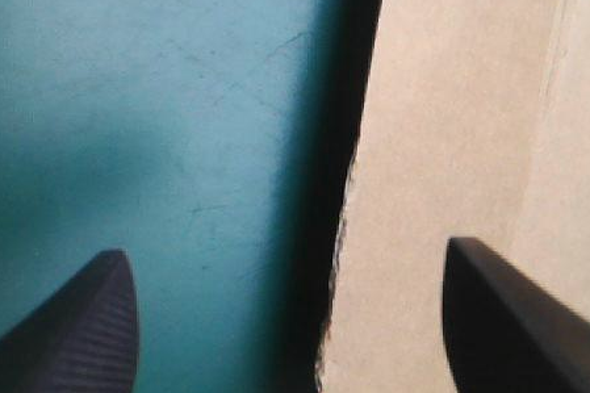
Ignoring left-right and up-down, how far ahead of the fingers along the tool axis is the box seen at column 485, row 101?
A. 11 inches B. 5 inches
B.
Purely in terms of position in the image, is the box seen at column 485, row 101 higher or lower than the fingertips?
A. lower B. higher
B.
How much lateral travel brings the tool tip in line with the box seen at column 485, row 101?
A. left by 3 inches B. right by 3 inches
B.
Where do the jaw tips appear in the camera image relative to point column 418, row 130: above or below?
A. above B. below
B.
